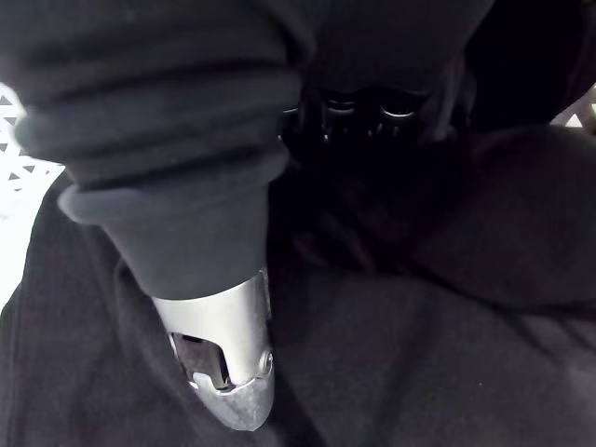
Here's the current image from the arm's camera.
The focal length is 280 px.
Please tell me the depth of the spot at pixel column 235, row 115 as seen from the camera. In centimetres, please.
6.1cm

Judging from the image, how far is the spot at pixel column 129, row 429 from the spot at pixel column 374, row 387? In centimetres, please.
7.8cm

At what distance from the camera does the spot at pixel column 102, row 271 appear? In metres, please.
0.104m

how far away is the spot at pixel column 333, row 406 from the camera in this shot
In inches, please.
3.3in

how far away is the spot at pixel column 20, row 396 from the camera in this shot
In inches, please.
3.5in

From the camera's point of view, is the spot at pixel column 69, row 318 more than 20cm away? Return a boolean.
false

